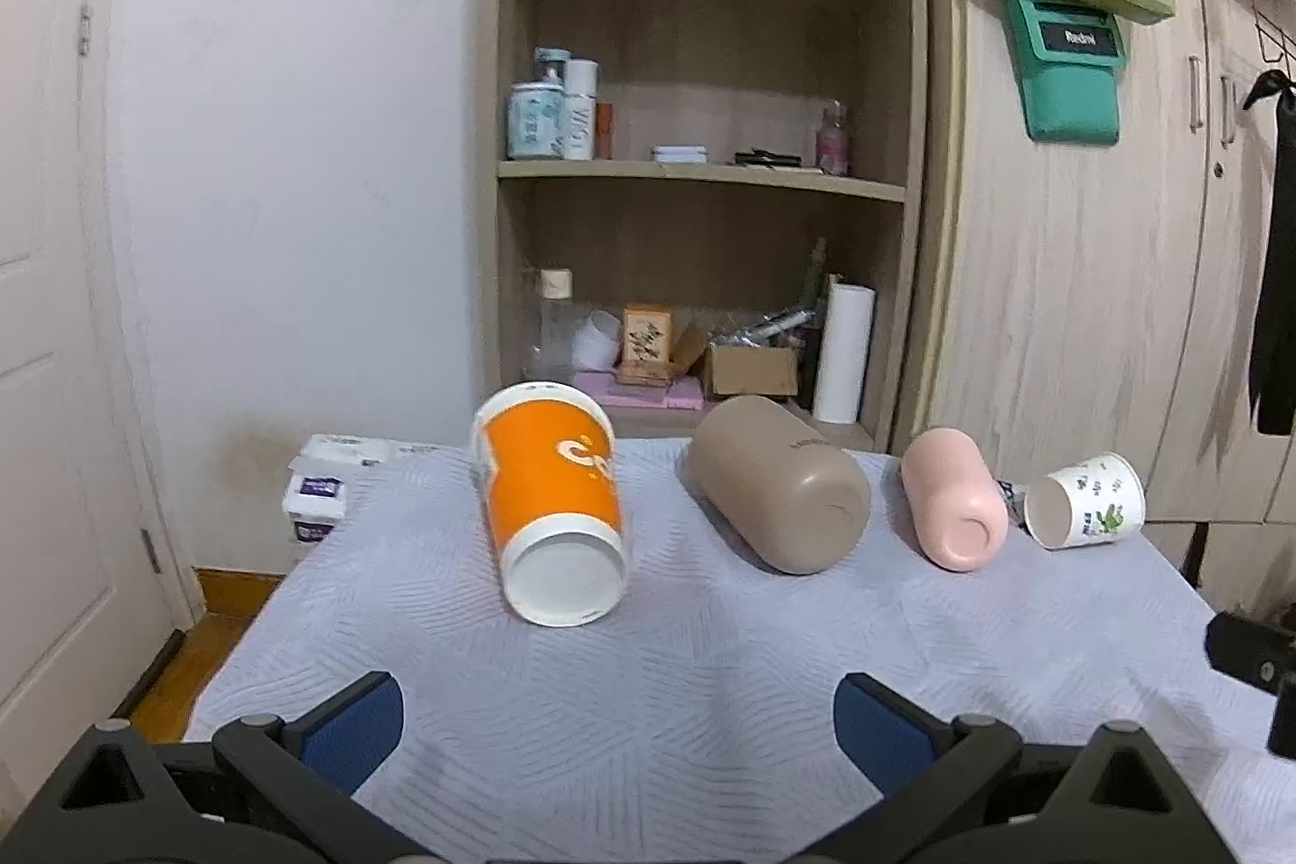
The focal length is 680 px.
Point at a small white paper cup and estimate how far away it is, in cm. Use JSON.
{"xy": [1087, 503], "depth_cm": 37.1}
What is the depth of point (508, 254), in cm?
74.4
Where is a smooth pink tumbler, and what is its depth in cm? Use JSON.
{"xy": [962, 520], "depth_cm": 35.0}
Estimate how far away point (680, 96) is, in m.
0.816
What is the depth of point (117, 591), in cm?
108.8
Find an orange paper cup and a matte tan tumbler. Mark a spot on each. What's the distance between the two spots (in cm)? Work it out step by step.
Orange paper cup: pixel (540, 437), depth ~ 34.9 cm
Matte tan tumbler: pixel (795, 495), depth ~ 33.3 cm
Gap across the image ~ 13.4 cm
Depth gap = 34.9 - 33.3 = 1.6 cm
Total distance = sqrt(gap across the image**2 + depth gap**2) = sqrt(13.4**2 + 1.6**2) = 13.5 cm
